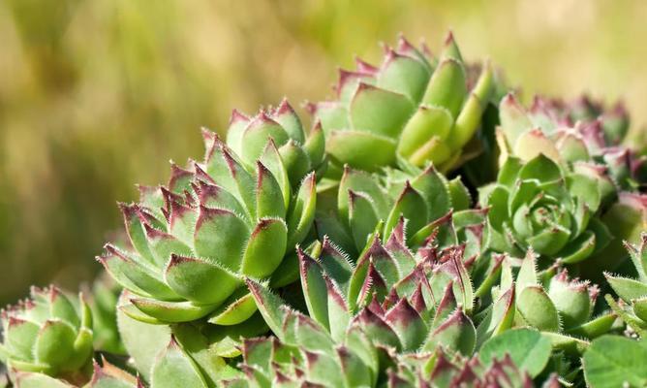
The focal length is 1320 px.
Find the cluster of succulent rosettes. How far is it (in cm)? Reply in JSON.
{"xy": [210, 236], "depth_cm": 26.8}
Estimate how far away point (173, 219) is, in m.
0.272
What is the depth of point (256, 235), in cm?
26.8
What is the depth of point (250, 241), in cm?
26.9
